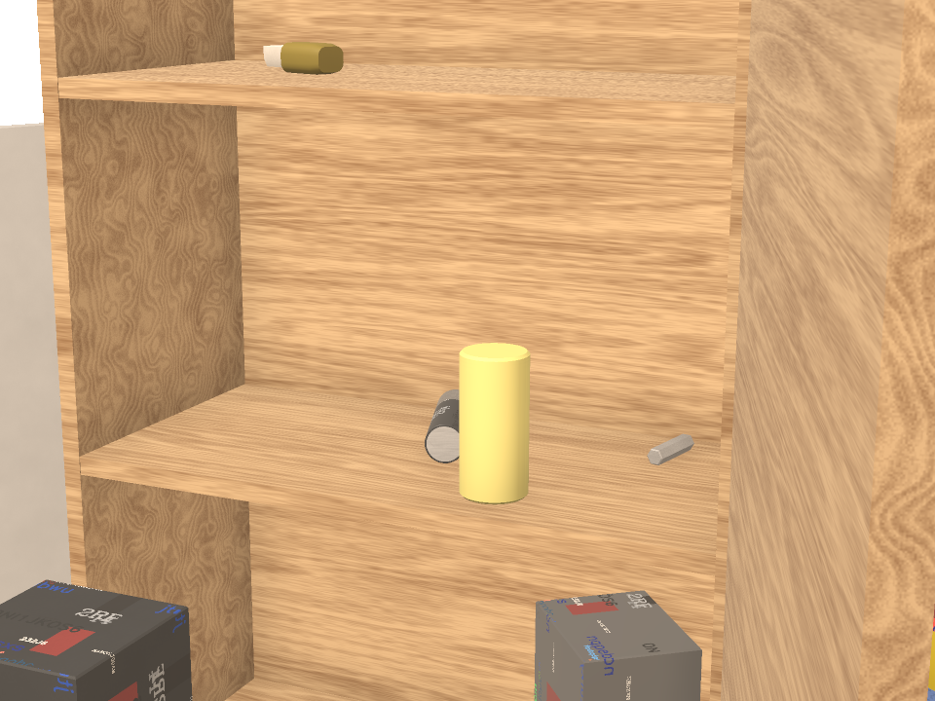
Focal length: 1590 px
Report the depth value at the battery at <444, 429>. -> Relative to the camera, the battery at <444, 429> sits at a depth of 32.2 inches.
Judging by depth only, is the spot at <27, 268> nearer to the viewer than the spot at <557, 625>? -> no
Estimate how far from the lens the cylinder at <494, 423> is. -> Along the camera's viewing axis, the cylinder at <494, 423> is 29.5 inches out.
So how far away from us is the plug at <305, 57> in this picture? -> Seen from the camera, the plug at <305, 57> lies at a depth of 31.7 inches.
